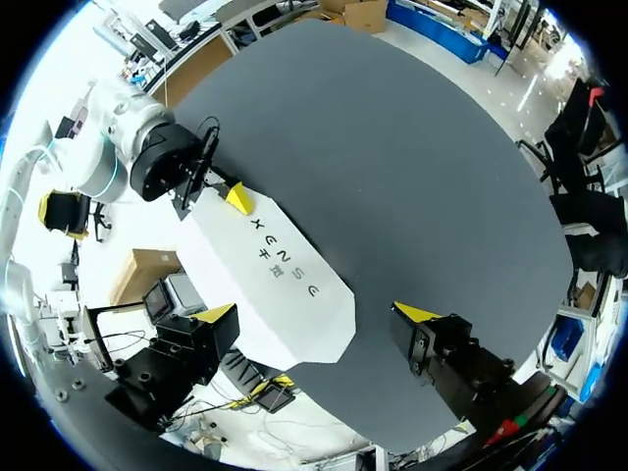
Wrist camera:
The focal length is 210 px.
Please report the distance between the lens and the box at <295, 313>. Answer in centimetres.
19.4 cm.
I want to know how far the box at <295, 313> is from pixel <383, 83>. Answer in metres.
0.462 m.
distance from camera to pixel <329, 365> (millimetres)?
306 mm.
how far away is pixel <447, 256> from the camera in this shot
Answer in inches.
11.4 in.
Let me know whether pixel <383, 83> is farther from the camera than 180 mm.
Yes.
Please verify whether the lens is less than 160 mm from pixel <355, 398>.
No.
